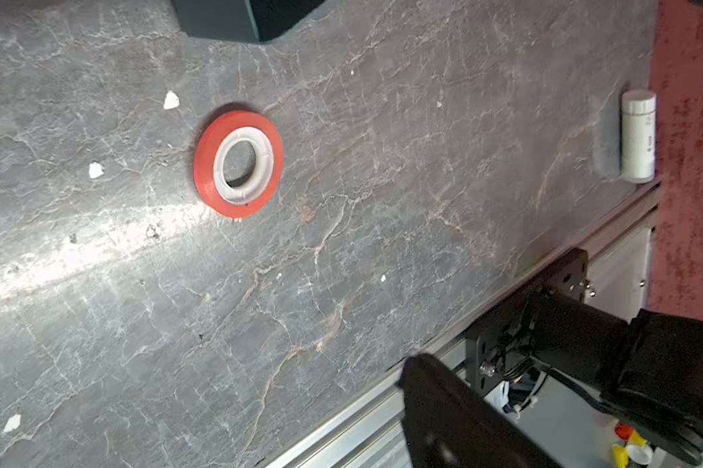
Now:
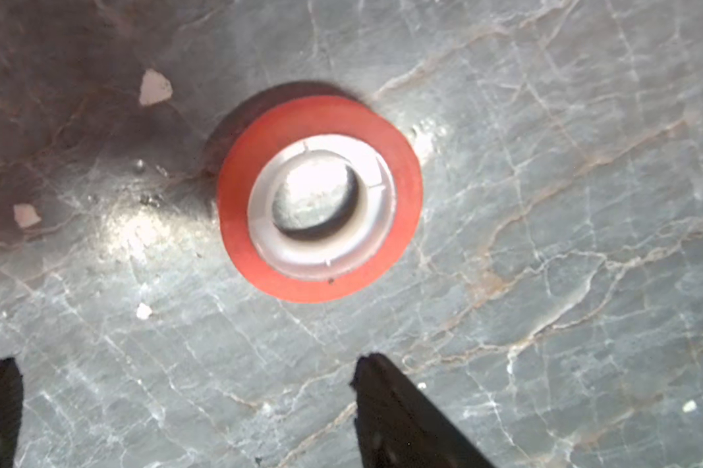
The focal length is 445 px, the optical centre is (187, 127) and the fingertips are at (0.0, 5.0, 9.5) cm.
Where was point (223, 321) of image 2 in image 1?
[190, 238]
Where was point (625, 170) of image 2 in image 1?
[351, 154]
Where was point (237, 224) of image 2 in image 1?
[207, 174]
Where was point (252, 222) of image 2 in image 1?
[215, 172]
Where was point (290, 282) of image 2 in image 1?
[229, 205]
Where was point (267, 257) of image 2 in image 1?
[219, 192]
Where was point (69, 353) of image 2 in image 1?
[104, 265]
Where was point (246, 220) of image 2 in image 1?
[212, 171]
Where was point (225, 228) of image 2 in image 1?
[198, 178]
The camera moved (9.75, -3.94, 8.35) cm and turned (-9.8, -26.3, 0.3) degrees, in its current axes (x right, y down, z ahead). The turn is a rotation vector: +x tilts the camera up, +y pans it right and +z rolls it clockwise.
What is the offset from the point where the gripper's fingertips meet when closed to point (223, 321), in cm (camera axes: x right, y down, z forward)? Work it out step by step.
Same point in image 1: (190, 238)
Lens distortion: small
With the camera's turn undone = (190, 238) rotated by (9.8, 26.3, -0.3) degrees = (408, 166)
Shift in x = 408 - 223 = 185 px
Pixels from centre = 408 - 187 = 221 px
Depth = (focal length * move right - pixels from centre * move ahead) / shift = (445 * 9.75 - 221 * 8.35) / 185 = (4338.75 - 1845.35) / 185 = 2493.4 / 185 = 13.5 cm
Right of the camera ~ 1.1 cm
Down from the camera ~ 5.5 cm
Offset = (right, down, depth) - fingertips = (1.1, 5.5, 13.5) - (0.0, 5.0, 9.5) = (1.1, 0.5, 4.0) cm
Would closing now pinch that exact spot? no
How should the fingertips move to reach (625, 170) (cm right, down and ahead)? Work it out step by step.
Same point in image 1: (351, 154)
Lens distortion: small
With the camera's turn undone = (351, 154) rotated by (9.8, 26.3, -0.3) degrees = (659, 70)
Shift in y = 70 - 170 = -100 px
Pixels from centre = 70 - 127 = -57 px
Depth = (focal length * move down - pixels from centre * move ahead) / shift = (445 * (-3.94) - (-57) * 8.35) / (-100) = (-1753.3 - (-475.95)) / (-100) = -1277.35 / (-100) = 12.8 cm
Right of the camera = (x - centre x) * depth / focal length = (625 - 187) * 12.8 / 445 = 12.6 cm
Down from the camera = (y - centre y) * depth / focal length = (170 - 127) * 12.8 / 445 = 1.2 cm
Offset = (right, down, depth) - fingertips = (12.6, 1.2, 12.8) - (0.0, 5.0, 9.5) = (12.6, -3.8, 3.3) cm
Would closing now pinch that exact spot? no
